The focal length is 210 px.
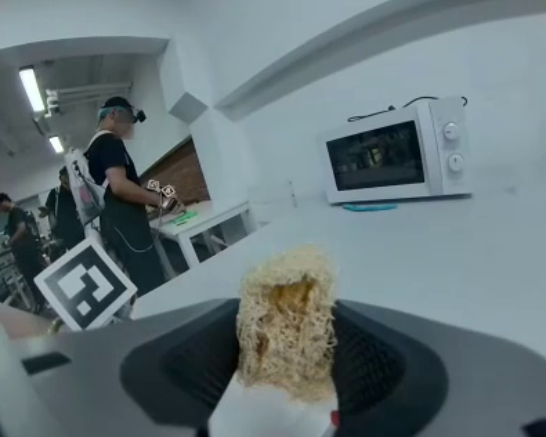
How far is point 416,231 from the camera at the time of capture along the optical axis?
0.369 meters

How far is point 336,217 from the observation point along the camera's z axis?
585mm

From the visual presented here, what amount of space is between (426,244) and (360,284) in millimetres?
152

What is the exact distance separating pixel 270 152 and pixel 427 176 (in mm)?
1096

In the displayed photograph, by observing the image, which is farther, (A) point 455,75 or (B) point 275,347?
(A) point 455,75

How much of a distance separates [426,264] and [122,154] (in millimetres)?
1366

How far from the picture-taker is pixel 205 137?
154.1cm

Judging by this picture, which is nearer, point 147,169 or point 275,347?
point 275,347

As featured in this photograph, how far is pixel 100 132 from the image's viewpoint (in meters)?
0.951

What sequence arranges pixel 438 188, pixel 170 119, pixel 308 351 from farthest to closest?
pixel 170 119 → pixel 438 188 → pixel 308 351

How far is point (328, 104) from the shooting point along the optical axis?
100.2 centimetres

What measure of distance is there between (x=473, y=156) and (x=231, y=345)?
2.004 feet

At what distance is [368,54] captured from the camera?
76.3 centimetres

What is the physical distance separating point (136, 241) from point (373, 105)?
1.461 meters

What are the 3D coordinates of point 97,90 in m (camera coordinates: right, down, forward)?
(-2.765, -1.911, 2.350)

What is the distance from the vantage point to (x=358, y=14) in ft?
1.982

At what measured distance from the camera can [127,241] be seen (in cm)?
106.4

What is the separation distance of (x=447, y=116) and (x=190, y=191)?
2490 millimetres

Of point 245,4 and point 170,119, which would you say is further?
point 170,119

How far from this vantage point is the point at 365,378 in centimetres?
6.7

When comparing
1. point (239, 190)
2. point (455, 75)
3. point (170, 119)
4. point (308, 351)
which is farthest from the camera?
point (170, 119)

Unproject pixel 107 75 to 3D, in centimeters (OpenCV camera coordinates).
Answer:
(-266.7, -219.0, 236.7)

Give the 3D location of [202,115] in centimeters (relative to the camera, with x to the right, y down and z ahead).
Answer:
(-55.8, -79.5, 147.4)
